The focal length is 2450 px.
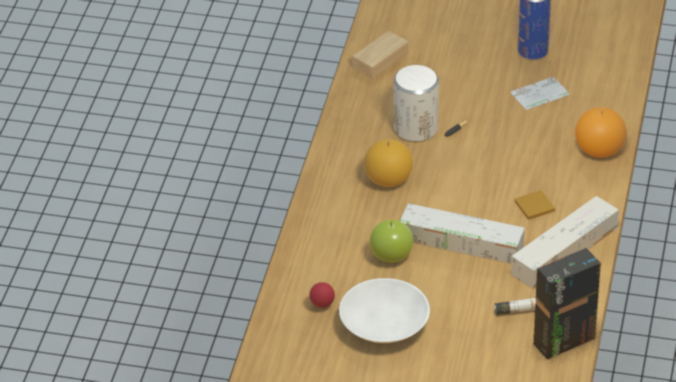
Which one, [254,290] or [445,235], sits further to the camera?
[254,290]

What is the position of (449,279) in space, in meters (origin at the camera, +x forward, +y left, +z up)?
(3.818, -0.173, -0.139)

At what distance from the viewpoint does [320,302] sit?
375.3cm

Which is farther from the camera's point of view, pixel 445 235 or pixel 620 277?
pixel 620 277

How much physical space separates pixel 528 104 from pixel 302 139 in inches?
50.39

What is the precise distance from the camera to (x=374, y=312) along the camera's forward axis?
3.761 meters

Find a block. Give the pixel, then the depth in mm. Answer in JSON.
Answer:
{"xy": [380, 54], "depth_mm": 4202}

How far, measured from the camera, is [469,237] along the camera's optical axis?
3.835 metres

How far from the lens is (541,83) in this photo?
417.4 cm

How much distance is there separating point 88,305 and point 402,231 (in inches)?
51.82

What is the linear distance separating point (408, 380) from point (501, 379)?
13.9cm

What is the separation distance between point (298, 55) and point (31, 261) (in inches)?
34.17

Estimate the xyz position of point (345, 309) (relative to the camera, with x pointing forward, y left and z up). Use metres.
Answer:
(3.743, -0.012, -0.182)

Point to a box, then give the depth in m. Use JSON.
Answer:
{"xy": [566, 303], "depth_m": 3.625}

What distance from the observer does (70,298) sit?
498.9 centimetres

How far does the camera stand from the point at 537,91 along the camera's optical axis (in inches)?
163.79

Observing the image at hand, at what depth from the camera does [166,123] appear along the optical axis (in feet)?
17.709

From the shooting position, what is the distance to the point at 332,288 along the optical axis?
3.764 m

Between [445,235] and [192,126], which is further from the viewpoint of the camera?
[192,126]
